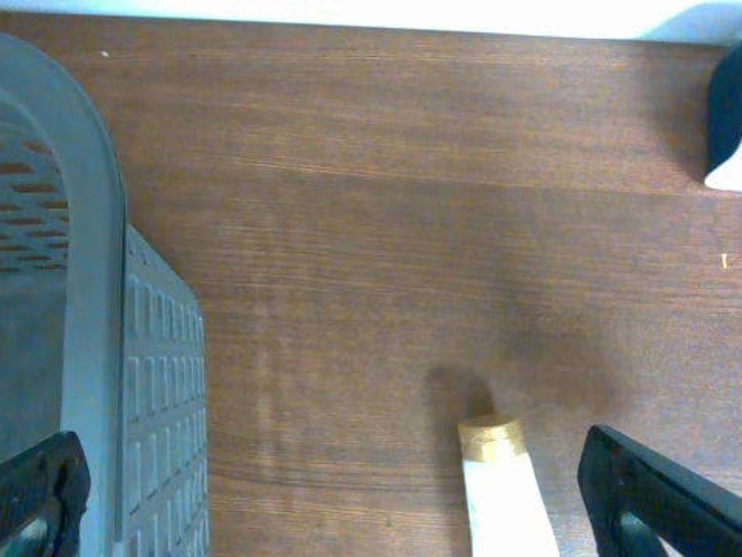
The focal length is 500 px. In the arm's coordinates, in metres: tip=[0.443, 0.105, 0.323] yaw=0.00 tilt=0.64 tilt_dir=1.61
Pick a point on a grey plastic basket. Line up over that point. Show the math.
Grey plastic basket: pixel (20, 316)
Going straight down, the gripper lands at: (345, 393)
Gap right in the picture ≈ -0.281 m
Gap up in the picture ≈ 0.061 m
Picture right, in the arm's axes = (cos(yaw), sin(yaw)) = (cos(0.00), sin(0.00)) = (1.000, 0.000)
Picture up, in the arm's axes = (-sin(yaw), cos(yaw)) = (0.000, 1.000)
Move = gap right · picture right + gap up · picture up = -0.281 · (1.000, 0.000) + 0.061 · (0.000, 1.000) = (-0.281, 0.061) m
Goal = tip + move = (0.443, 0.105) + (-0.281, 0.061) = (0.162, 0.166) m
Length of the move = √((-0.281)² + 0.061²) = 0.288 m
Lined up already (within 0.02 m)? 0.288 ≥ 0.02, so no
